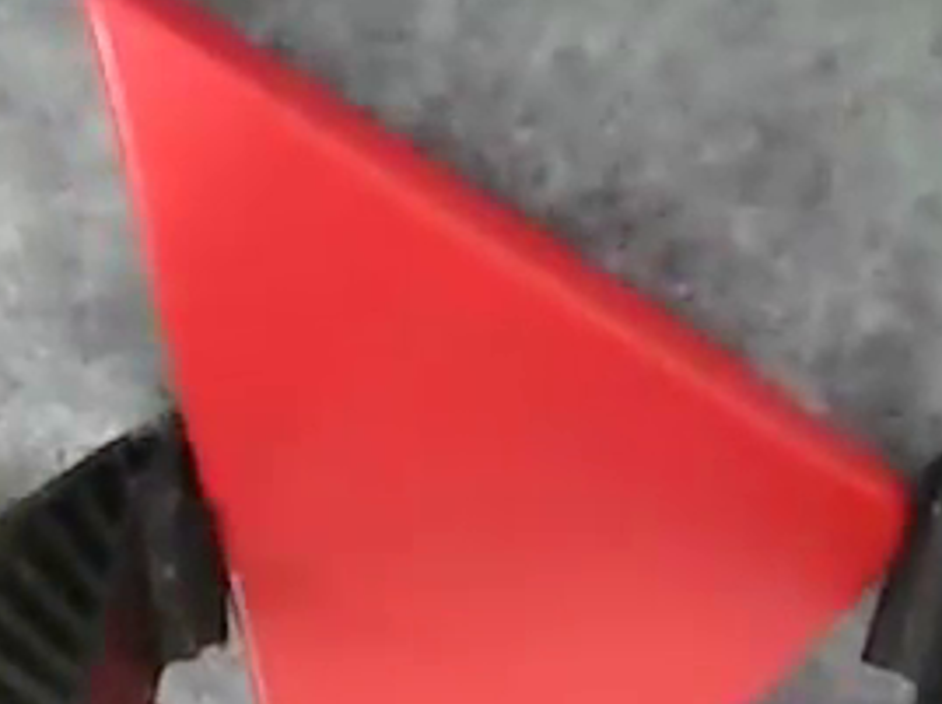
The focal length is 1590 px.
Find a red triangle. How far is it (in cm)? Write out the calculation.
Location: (541, 541)
Opposite edges: (219, 514), (755, 377)
Size in the image = sqrt((755 - 219)^2 + (514 - 377)^2) = 553 px
Physical size: about 3.8 cm
Depth = focal length * physical size / size in the image = 1590 * 3.8 / 553 = 10.9 cm
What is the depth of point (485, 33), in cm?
10.4
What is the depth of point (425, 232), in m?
0.101
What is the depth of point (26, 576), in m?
0.100
